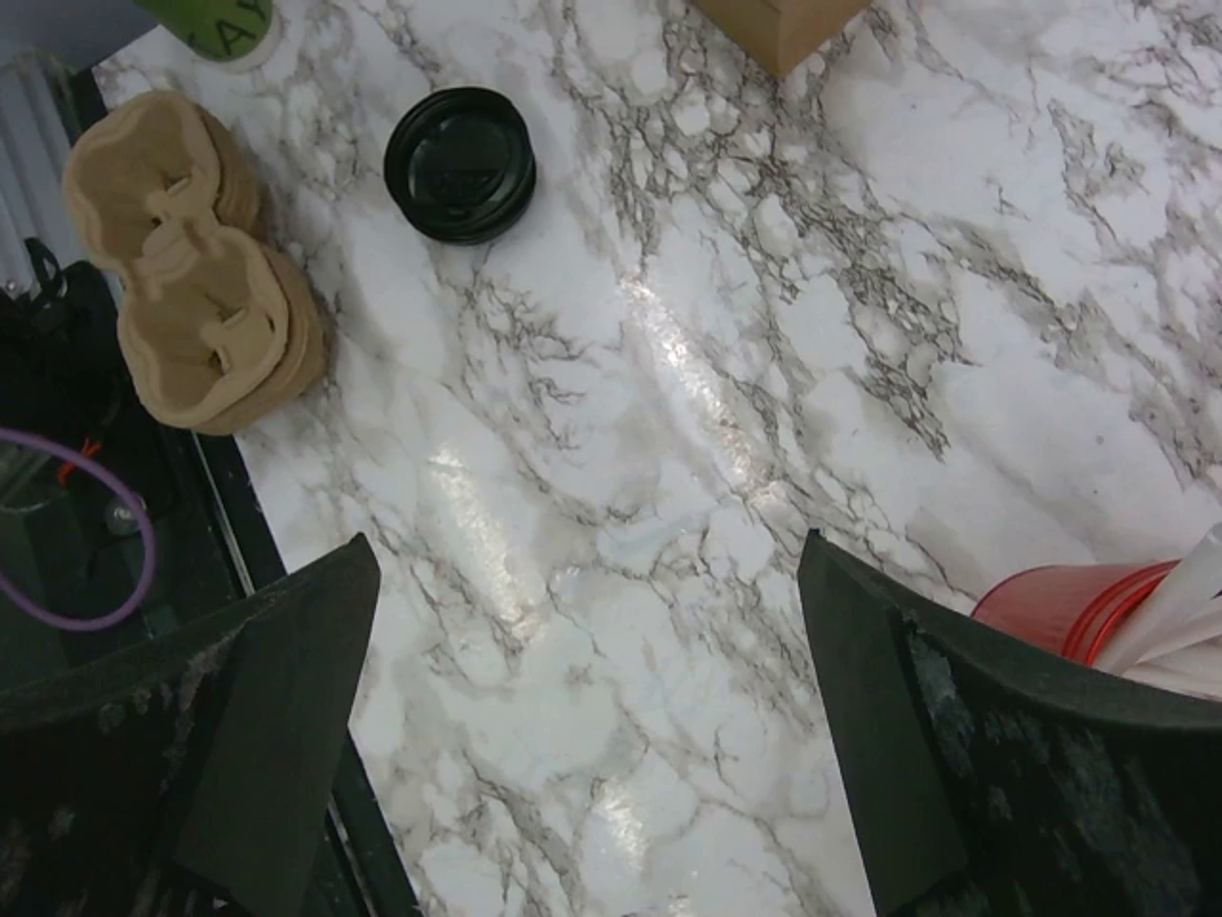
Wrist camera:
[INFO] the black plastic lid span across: 89 millimeters
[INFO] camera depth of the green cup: 504 millimeters
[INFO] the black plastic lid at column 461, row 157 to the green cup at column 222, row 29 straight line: 206 millimeters
